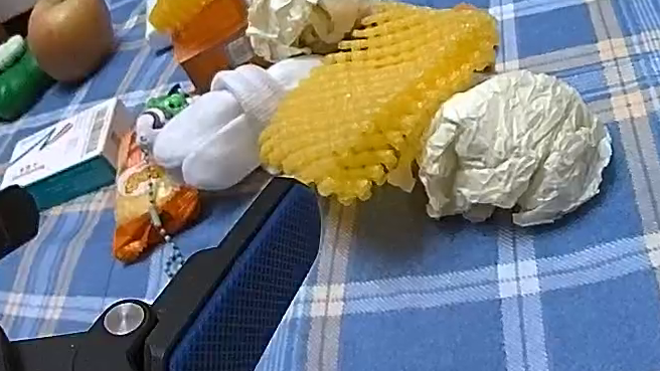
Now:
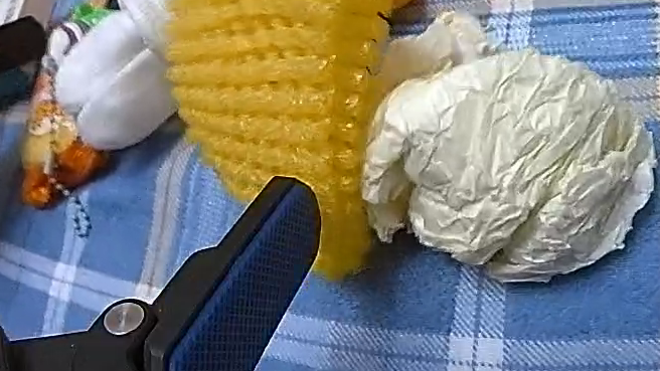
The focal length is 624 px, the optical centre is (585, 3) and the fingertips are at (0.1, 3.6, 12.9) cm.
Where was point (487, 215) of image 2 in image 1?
[513, 166]
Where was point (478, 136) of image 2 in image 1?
[502, 118]
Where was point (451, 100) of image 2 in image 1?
[483, 98]
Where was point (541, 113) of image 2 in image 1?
[537, 102]
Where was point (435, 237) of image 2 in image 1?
[478, 194]
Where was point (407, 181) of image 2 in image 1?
[456, 159]
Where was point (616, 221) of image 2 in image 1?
[592, 174]
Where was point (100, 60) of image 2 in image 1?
[199, 125]
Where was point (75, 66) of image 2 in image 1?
[174, 133]
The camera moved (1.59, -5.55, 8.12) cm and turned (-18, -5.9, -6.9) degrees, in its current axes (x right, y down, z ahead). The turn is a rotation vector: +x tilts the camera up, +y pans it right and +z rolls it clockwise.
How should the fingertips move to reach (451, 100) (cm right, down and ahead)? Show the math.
Same point in image 1: (483, 98)
Lens distortion: small
Without the rotation = (483, 98) rotated by (18, 5.9, 6.9) degrees = (549, -108)
Shift in y = -108 - 100 = -208 px
Pixels from centre = -108 - 3 = -111 px
Depth = (focal length · move down - pixels from centre · move ahead) / shift = (624 · (-5.55) - (-111) · 8.12) / (-208) = (-3463.2 - (-901.32)) / (-208) = -2561.88 / (-208) = 12.3 cm
Right of the camera = (x - centre x) · depth / focal length = (451 - 585) · 12.3 / 624 = -2.6 cm
Down from the camera = (y - centre y) · depth / focal length = (100 - 3) · 12.3 / 624 = 1.9 cm
From the fingertips = (right, down, depth) - fingertips = (-2.6, 1.9, 12.3) - (0.1, 3.6, 12.9) = (-2.7, -1.7, -0.6) cm
Would the fingertips close on that exact spot? maybe
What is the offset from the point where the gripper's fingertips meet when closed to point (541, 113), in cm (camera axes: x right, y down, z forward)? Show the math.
Same point in image 1: (537, 102)
Lens distortion: small
Without the rotation = (537, 102) rotated by (18, 5.9, 6.9) degrees = (602, -98)
Shift in y = -98 - 113 = -211 px
Pixels from centre = -98 - 3 = -101 px
Depth = (focal length · move down - pixels from centre · move ahead) / shift = (624 · (-5.55) - (-101) · 8.12) / (-211) = (-3463.2 - (-820.12)) / (-211) = -2643.08 / (-211) = 12.5 cm
Right of the camera = (x - centre x) · depth / focal length = (541 - 585) · 12.5 / 624 = -0.9 cm
Down from the camera = (y - centre y) · depth / focal length = (113 - 3) · 12.5 / 624 = 2.2 cm
From the fingertips = (right, down, depth) - fingertips = (-0.9, 2.2, 12.5) - (0.1, 3.6, 12.9) = (-1.0, -1.4, -0.4) cm
Would the fingertips close on that exact spot? maybe
